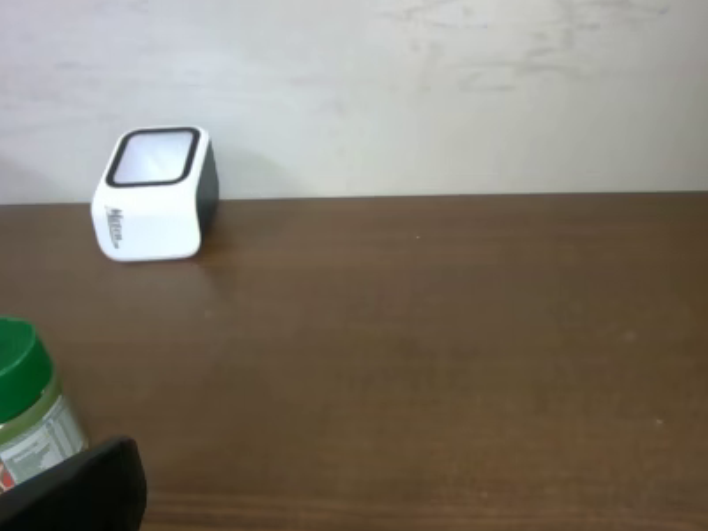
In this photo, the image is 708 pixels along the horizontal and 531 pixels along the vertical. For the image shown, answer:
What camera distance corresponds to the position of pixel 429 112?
57.8 centimetres

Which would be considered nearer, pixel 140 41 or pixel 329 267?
pixel 329 267

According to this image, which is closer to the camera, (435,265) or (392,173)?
(435,265)

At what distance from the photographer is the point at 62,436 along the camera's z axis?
11.60 inches

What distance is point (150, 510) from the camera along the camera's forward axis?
0.30m

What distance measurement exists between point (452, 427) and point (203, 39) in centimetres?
44.6

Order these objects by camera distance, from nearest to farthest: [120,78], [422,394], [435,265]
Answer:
[422,394]
[435,265]
[120,78]

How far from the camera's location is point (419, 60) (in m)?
0.55

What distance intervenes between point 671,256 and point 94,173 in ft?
1.97

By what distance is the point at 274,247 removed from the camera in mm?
547

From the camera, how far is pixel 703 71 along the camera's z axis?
1.699ft

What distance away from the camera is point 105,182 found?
53.5cm

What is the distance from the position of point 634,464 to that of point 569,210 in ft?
1.07

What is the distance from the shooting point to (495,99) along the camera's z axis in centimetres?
56.2

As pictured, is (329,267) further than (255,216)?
No

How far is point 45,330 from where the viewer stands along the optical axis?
46.0 centimetres

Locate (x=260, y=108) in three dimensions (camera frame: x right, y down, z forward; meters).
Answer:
(-0.094, -0.161, 0.601)

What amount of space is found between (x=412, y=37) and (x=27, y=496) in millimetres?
536

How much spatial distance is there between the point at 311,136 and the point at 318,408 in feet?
1.11

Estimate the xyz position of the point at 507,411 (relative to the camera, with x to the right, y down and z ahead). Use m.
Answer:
(0.092, 0.087, 0.333)

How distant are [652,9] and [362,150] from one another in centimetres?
31.2

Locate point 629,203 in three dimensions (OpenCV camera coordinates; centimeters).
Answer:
(28.9, -6.5, 56.8)

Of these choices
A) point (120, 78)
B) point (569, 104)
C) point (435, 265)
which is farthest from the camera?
point (120, 78)
